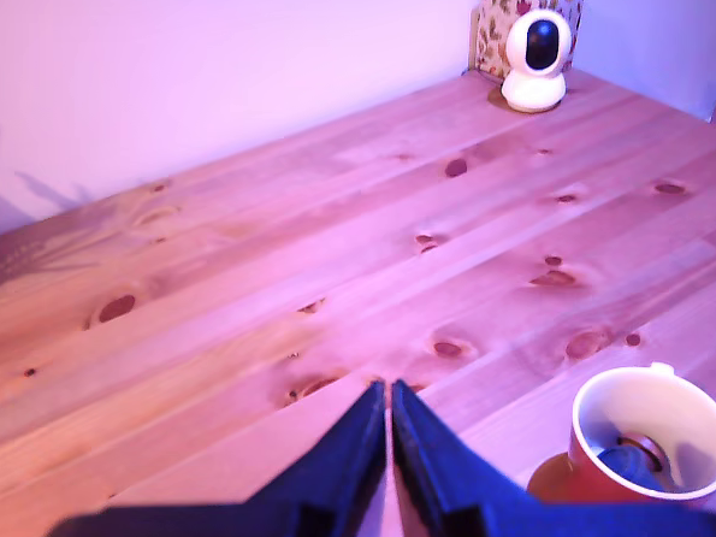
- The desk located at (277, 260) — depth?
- 56.0 centimetres
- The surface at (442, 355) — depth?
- 44.9 centimetres
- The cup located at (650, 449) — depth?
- 34.1 centimetres
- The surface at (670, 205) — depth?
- 55.6 centimetres
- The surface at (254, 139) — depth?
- 72.0 centimetres
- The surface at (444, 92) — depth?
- 79.5 centimetres
